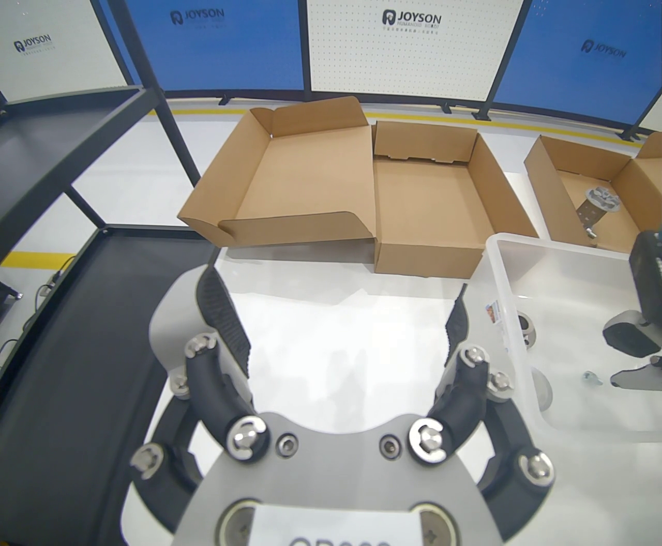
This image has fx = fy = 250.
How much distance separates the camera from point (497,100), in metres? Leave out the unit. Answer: 1.75
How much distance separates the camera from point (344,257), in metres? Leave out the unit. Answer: 0.37
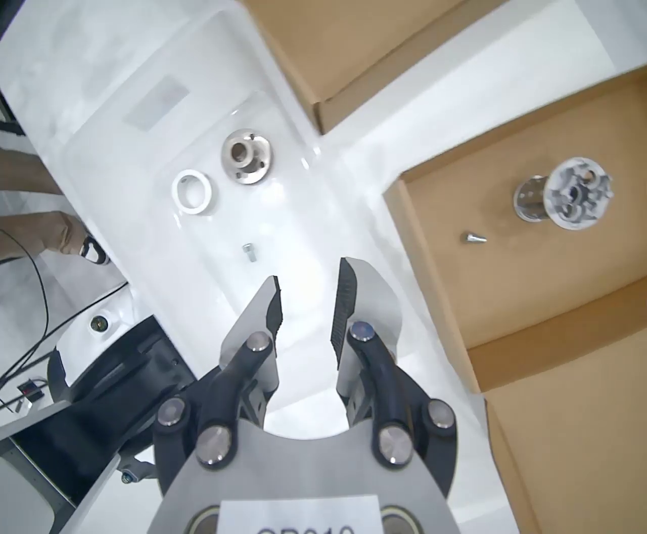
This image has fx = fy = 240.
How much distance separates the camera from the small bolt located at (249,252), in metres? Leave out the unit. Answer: 0.29
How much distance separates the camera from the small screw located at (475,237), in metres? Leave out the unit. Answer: 0.25
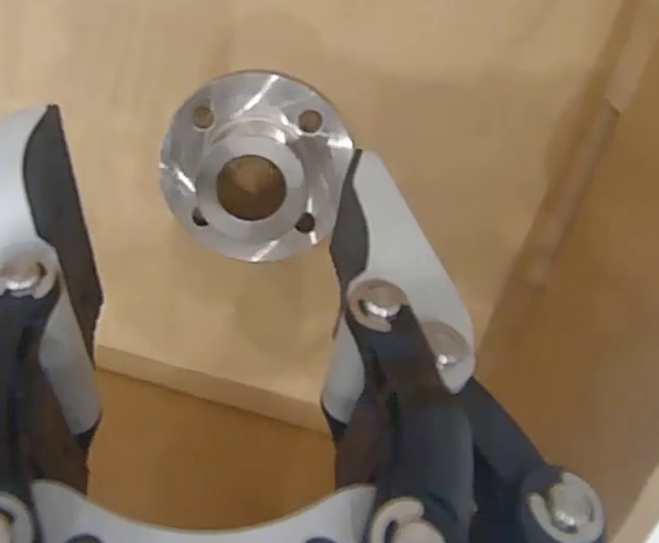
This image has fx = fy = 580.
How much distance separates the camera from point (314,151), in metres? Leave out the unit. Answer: 0.15
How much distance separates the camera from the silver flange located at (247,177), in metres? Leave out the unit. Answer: 0.16
